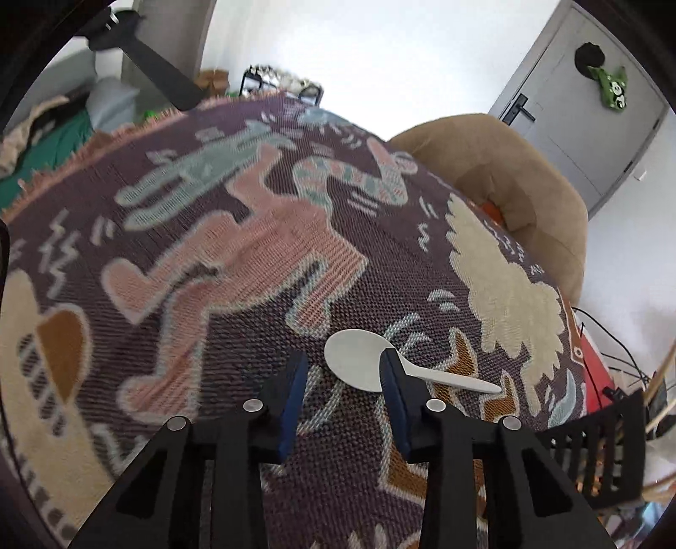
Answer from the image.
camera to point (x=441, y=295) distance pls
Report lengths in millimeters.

219 millimetres

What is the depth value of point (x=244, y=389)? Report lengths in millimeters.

125 millimetres

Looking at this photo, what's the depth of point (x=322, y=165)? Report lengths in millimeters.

272 millimetres

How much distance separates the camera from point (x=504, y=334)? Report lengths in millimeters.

225 millimetres

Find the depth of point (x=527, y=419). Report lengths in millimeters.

175 millimetres

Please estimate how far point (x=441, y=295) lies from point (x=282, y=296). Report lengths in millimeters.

138 millimetres

